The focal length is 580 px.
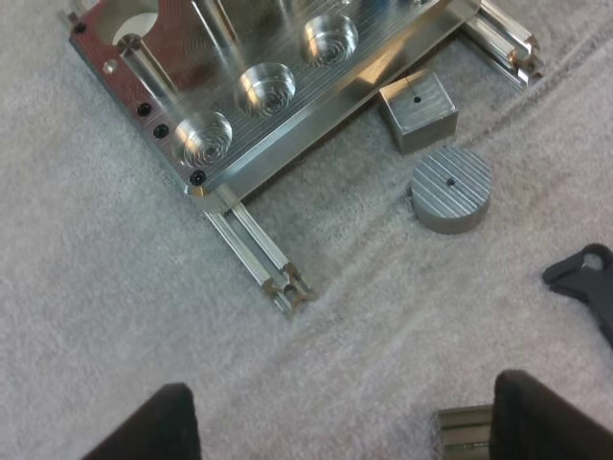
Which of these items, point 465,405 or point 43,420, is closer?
point 465,405

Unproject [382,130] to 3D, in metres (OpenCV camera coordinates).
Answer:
(0.046, -0.079, 0.418)

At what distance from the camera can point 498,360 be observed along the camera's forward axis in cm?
35.1

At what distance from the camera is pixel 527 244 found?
372mm

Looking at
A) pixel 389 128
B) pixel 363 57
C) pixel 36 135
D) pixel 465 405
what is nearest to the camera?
pixel 465 405

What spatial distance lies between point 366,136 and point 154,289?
185mm

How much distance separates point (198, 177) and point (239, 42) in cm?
10.1

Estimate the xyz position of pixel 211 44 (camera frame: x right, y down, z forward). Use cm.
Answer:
(-7.3, -13.4, 39.9)

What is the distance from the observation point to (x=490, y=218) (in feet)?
1.25

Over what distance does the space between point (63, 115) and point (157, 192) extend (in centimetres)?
11.5

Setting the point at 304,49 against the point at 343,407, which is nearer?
the point at 343,407

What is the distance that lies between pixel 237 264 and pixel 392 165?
0.13 metres

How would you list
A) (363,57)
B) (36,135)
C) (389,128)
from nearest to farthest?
(363,57), (389,128), (36,135)

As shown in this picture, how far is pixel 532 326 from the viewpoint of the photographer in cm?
35.5

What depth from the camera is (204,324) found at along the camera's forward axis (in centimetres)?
39.4

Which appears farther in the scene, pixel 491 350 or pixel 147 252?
pixel 147 252

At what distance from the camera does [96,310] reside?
412mm

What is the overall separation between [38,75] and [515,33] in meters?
0.38

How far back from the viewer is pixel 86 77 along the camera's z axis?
19.06 inches

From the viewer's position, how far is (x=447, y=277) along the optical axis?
37.4 cm

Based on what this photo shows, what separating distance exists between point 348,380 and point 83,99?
312mm

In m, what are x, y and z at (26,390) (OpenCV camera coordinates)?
(-0.200, 0.102, 0.402)

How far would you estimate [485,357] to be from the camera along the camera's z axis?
354 millimetres
